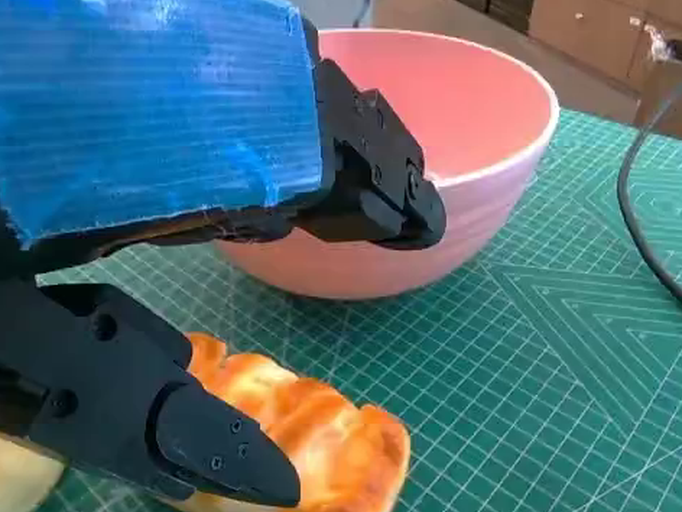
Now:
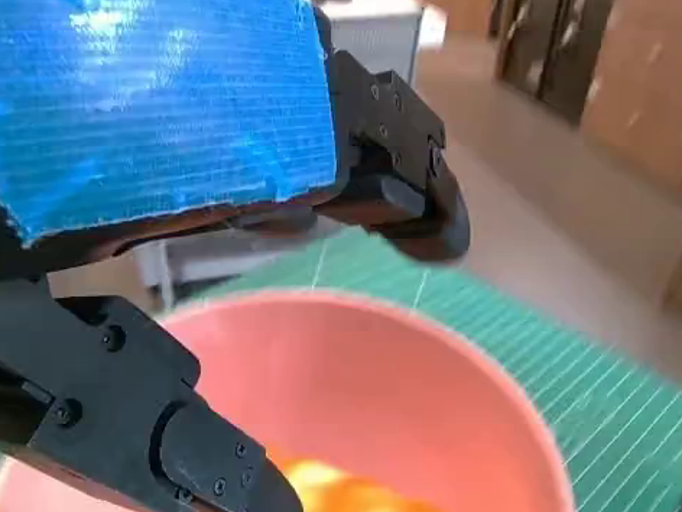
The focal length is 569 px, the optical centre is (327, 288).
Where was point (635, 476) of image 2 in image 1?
[589, 171]
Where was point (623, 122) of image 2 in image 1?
[570, 18]
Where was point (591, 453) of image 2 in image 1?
[556, 162]
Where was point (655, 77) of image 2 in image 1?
out of view
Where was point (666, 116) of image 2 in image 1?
[610, 7]
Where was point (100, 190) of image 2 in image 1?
on the gripper
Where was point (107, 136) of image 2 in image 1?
on the gripper
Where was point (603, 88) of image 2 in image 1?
out of view
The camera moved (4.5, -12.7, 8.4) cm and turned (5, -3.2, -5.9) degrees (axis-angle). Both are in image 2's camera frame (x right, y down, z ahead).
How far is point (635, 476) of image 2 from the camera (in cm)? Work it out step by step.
In image 1: (589, 171)
Lens distortion: small
With the camera's turn undone = (589, 171) rotated by (-5, 3.2, 5.9) degrees = (633, 249)
Shift in y = 249 - 476 = -227 px
Pixels from centre = 249 - 288 = -39 px
Depth = (focal length · move down - pixels from centre · move ahead) / shift = (569 · (-12.7) - (-39) · 8.4) / (-227) = (-7226.3 - (-327.6)) / (-227) = -6898.7 / (-227) = 30.4 cm
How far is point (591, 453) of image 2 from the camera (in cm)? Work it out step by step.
In image 1: (556, 162)
Lens distortion: small
With the camera's turn undone = (556, 162) rotated by (-5, 3.2, 5.9) degrees = (600, 237)
Shift in y = 237 - 453 = -216 px
Pixels from centre = 237 - 288 = -51 px
Depth = (focal length · move down - pixels from centre · move ahead) / shift = (569 · (-12.7) - (-51) · 8.4) / (-216) = (-7226.3 - (-428.4)) / (-216) = -6797.9 / (-216) = 31.5 cm
